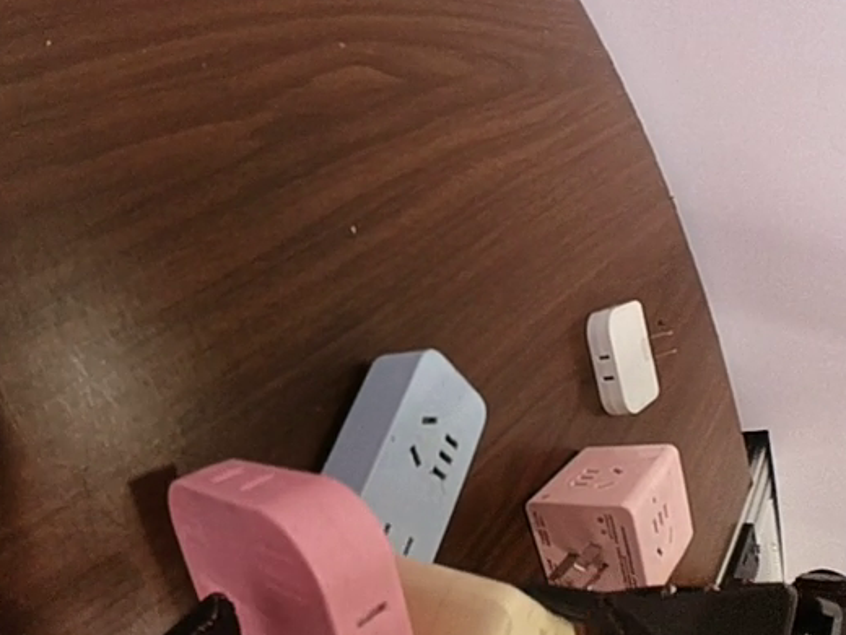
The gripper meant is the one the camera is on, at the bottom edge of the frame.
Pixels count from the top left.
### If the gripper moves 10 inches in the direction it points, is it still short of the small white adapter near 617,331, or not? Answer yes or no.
No.

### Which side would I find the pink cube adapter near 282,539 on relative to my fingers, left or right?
left

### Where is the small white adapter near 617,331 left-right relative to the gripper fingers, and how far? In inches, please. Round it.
right: 5

